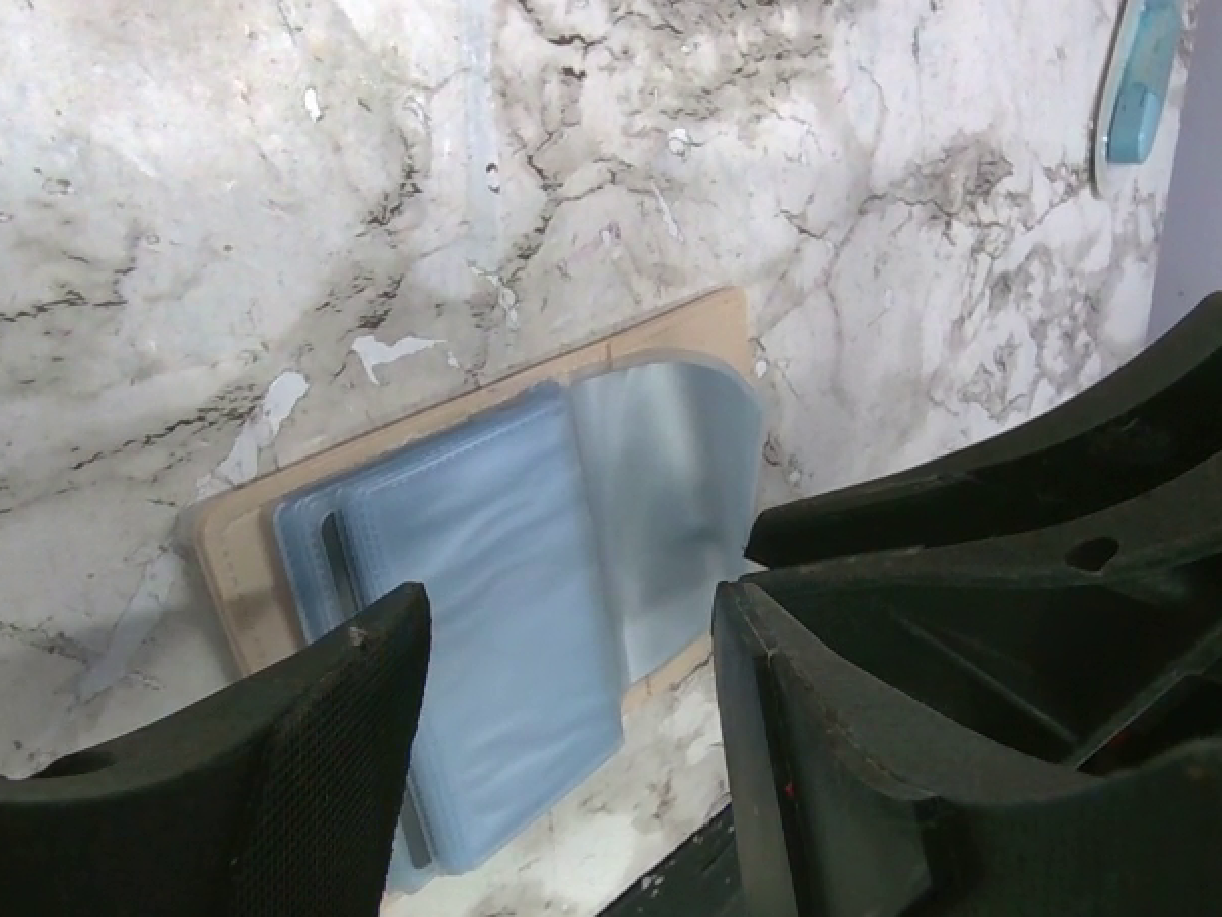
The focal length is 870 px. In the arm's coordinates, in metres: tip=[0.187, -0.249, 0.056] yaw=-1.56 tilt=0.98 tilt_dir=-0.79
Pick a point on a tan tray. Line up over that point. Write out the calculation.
Tan tray: at (702, 326)
Going straight down, the gripper lands at: (445, 556)
Error right in the picture ≈ 0.096 m
Error up in the picture ≈ 0.039 m
Picture right, in the arm's axes = (cos(yaw), sin(yaw)) = (cos(-1.56), sin(-1.56)) = (0.011, -1.000)
Picture up, in the arm's axes = (-sin(yaw), cos(yaw)) = (1.000, 0.011)
Move = error right × picture right + error up × picture up = 0.096 × (0.011, -1.000) + 0.039 × (1.000, 0.011) = (0.040, -0.096) m
Goal = tip + move = (0.187, -0.249) + (0.040, -0.096) = (0.227, -0.345) m
Length of the move = √(0.040² + (-0.096)²) = 0.104 m
Already lined up (within 0.02 m)? 0.104 ≥ 0.02, so no
